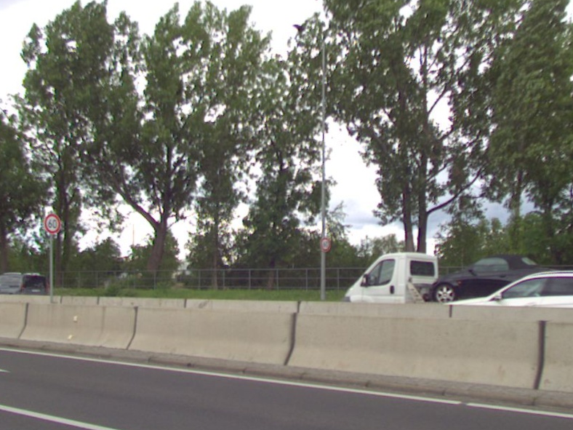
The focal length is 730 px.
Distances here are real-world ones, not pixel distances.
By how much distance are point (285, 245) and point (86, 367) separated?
30510mm

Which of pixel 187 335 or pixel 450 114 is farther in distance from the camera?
pixel 450 114

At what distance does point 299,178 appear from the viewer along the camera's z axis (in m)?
42.3

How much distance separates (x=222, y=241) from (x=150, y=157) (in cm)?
678

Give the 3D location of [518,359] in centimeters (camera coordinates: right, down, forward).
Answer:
(262, 160, 828)

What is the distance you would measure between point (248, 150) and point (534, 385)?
127 feet

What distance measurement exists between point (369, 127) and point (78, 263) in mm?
36393

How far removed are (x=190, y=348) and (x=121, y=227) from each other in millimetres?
47037

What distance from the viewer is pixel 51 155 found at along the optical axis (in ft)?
168

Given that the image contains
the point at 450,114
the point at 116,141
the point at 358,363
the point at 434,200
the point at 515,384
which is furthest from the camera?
the point at 116,141

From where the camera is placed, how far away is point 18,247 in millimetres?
65505

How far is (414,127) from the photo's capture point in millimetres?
36047

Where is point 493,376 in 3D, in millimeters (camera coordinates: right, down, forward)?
(2359, 1802, 8338)

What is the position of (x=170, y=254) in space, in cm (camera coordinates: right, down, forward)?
(-915, 299, 5644)

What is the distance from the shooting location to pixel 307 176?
139ft

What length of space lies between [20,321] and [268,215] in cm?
2712

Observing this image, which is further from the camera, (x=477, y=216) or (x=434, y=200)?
(x=477, y=216)

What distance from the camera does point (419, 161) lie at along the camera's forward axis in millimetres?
35857

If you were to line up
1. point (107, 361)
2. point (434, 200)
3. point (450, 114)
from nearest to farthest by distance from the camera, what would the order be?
point (107, 361)
point (434, 200)
point (450, 114)

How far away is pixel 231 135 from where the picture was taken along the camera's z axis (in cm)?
4663

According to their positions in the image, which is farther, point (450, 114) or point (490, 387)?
point (450, 114)

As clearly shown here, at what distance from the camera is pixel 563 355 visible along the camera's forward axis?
26.3ft

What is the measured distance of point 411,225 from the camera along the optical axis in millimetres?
36467
